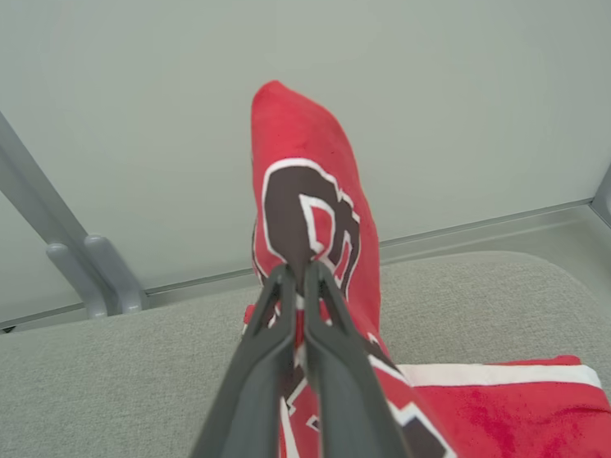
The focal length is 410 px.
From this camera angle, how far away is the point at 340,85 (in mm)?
564

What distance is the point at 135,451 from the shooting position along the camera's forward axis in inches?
10.95

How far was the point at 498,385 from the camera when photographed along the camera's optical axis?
260mm

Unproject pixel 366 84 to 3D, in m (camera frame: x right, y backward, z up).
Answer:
(0.082, -0.569, 0.199)

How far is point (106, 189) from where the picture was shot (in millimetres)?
611

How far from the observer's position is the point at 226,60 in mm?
514

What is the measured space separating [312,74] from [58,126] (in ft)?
1.151

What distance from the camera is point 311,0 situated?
1.591ft

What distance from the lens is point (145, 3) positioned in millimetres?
455

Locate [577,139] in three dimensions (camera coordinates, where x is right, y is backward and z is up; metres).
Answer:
(0.459, -0.705, 0.151)

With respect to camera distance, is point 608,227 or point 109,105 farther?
point 608,227

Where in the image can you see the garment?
[305,186]

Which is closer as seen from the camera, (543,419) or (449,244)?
(543,419)

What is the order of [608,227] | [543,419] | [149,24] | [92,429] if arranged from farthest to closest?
1. [608,227]
2. [149,24]
3. [92,429]
4. [543,419]

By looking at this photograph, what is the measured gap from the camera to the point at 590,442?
0.783 feet

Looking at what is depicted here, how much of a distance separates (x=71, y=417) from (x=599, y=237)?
996 millimetres

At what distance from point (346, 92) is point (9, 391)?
51.6 centimetres

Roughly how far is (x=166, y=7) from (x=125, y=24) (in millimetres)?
54
